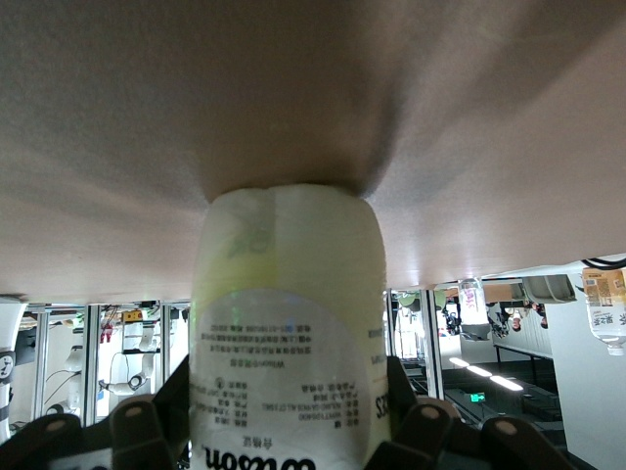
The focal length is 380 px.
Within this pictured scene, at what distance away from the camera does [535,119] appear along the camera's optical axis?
9.3 cm

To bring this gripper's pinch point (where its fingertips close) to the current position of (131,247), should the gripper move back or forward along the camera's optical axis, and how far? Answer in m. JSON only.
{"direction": "forward", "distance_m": 0.080}

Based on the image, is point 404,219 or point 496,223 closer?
point 404,219

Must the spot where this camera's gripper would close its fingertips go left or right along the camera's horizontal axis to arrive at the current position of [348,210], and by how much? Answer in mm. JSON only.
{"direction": "right", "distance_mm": 21}

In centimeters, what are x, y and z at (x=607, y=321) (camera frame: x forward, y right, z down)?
(92.8, 72.1, 20.3)

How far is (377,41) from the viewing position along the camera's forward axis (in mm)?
62

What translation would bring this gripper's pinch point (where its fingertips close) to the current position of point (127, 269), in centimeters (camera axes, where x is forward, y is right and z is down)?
(19.8, -17.1, -3.3)

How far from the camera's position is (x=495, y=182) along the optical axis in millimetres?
143

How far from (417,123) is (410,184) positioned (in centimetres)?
5.0

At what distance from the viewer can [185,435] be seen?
12.7 centimetres

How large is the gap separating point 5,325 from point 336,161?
81.9 cm

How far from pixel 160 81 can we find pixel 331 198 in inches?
2.41

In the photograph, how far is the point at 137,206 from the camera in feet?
0.49

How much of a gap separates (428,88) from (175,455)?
12.0 cm

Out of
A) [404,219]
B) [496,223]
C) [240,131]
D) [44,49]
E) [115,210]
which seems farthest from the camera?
[496,223]

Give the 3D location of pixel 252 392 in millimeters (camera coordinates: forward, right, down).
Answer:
(102, -17, 41)

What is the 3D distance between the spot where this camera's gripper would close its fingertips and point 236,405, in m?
0.07

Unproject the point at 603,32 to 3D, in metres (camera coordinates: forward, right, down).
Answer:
(0.063, 0.048, -0.034)

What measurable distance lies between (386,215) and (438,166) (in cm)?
6.9

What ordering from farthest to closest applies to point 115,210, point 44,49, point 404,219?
1. point 404,219
2. point 115,210
3. point 44,49

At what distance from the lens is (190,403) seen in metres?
0.12

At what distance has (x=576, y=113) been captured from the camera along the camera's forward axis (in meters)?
0.09

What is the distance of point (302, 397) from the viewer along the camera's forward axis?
0.334 ft

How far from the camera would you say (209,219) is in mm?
127

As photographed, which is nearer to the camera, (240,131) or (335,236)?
(240,131)

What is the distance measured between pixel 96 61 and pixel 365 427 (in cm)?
10.7

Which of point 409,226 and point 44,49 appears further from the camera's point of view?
point 409,226
